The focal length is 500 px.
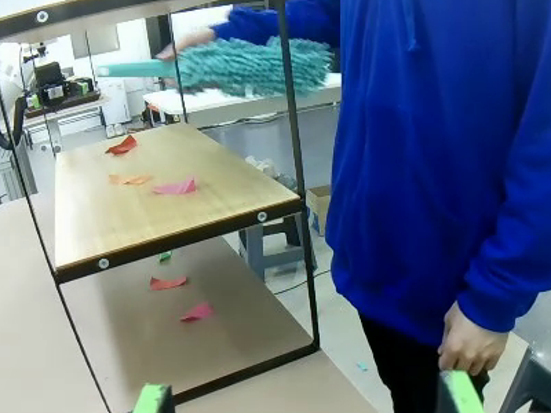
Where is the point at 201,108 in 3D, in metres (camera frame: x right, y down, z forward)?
(-0.284, -0.382, 1.873)

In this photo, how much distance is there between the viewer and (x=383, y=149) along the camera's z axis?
1.805 ft

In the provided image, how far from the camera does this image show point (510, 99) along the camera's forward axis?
434 millimetres

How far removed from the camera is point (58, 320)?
0.567 m

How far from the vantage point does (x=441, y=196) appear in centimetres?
51.6

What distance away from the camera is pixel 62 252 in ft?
1.177

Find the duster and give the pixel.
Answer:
[251,62]

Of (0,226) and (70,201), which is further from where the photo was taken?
(0,226)

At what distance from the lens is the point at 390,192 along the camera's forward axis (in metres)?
0.564

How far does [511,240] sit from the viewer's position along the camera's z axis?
1.448 ft

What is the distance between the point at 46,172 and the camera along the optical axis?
3.362 metres

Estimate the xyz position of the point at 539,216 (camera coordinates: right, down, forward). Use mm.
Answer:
(247, 6, 419)

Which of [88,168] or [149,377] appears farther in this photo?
[88,168]

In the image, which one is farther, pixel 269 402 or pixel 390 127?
pixel 390 127

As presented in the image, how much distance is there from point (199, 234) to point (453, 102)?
278 mm

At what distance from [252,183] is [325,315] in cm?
160.8

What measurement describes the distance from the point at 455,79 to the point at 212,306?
36.5 cm

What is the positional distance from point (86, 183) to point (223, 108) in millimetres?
1442
